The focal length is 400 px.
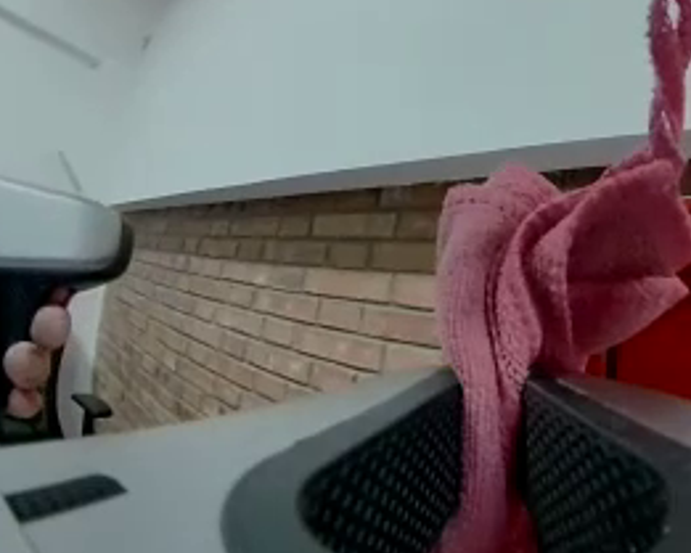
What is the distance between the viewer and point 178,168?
3.890 ft

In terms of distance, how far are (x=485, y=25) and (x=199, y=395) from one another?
1194mm

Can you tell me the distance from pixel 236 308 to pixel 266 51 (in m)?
0.635

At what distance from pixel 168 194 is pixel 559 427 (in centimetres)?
129.4

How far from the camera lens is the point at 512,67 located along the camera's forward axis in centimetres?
42.7

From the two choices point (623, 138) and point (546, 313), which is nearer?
point (546, 313)

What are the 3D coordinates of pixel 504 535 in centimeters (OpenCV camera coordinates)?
(3.8, 7.5, 10.3)

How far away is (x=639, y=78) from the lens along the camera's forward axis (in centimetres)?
30.7

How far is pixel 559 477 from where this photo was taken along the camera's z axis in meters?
0.084

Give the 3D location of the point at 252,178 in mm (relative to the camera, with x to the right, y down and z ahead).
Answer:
(-195, -192, 841)

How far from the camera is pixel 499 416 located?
101 millimetres

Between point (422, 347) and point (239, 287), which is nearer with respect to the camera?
point (422, 347)

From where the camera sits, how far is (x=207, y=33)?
1259 millimetres

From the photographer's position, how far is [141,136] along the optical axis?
1580mm

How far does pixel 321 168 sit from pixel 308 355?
37.7 centimetres

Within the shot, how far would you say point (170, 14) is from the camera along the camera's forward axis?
1.757 metres

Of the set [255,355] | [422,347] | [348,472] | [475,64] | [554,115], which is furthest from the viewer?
[255,355]

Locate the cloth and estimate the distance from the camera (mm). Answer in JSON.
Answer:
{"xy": [546, 268], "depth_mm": 93}
